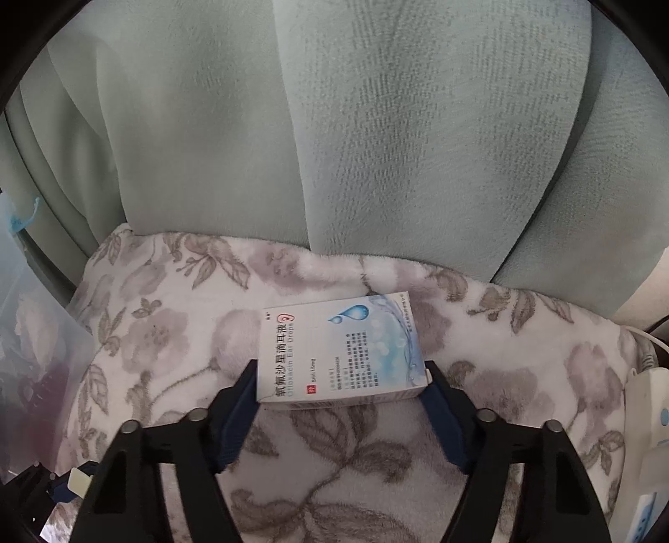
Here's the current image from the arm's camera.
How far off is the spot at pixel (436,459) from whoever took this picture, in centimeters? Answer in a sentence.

The spot at pixel (436,459) lies at roughly 9.9 cm from the camera.

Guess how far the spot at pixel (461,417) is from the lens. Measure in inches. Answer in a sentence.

The depth of the spot at pixel (461,417) is 2.9 in.

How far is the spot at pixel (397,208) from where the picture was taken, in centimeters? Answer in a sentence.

Looking through the camera, the spot at pixel (397,208) is about 10.3 cm away.

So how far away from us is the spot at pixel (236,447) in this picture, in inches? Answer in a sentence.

The spot at pixel (236,447) sits 2.9 in from the camera.

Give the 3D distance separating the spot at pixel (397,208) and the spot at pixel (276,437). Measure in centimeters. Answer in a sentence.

From the spot at pixel (397,208) to the spot at pixel (276,437) it is 12.5 cm.

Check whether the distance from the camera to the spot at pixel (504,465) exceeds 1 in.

yep

